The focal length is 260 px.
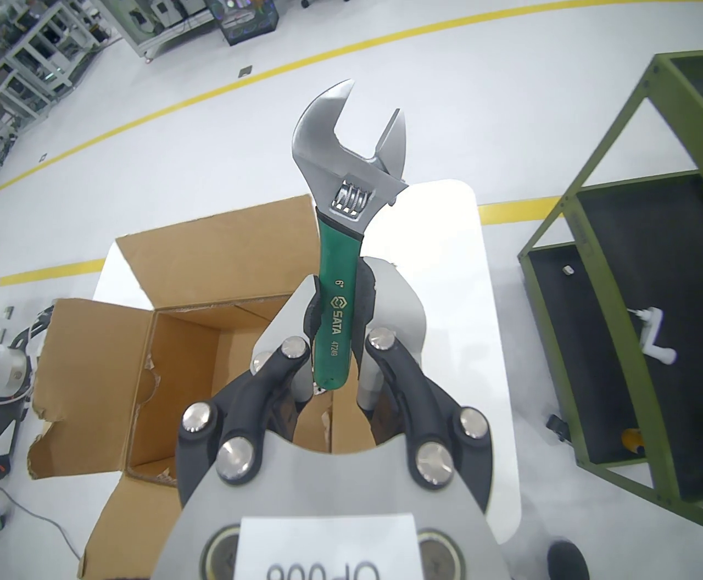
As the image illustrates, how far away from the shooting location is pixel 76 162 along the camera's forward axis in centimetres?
234.2

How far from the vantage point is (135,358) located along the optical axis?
0.381 meters

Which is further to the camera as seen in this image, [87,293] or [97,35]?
[97,35]

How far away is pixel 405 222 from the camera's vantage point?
512 millimetres

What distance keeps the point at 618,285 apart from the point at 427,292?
44.4cm

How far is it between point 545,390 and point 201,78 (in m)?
3.117

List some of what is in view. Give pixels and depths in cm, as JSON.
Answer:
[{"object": "box", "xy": [180, 258], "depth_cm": 35.5}, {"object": "bench", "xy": [484, 329], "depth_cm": 41.3}, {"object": "adjustable wrench", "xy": [344, 181], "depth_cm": 10.6}]

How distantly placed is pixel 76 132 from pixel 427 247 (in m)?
3.975

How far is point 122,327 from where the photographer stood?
38.0 cm

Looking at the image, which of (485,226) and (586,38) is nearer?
(485,226)

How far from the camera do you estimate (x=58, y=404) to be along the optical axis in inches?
12.13

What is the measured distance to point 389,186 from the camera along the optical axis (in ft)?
0.351

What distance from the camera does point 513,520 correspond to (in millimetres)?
323

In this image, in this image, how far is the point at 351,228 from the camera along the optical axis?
113 millimetres

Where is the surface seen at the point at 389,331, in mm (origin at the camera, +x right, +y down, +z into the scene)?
(16, 17, 90)

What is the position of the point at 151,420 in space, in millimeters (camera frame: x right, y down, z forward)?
(-284, 209, 382)

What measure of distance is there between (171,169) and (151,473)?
2.061 metres

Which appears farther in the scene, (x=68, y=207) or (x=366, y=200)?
(x=68, y=207)
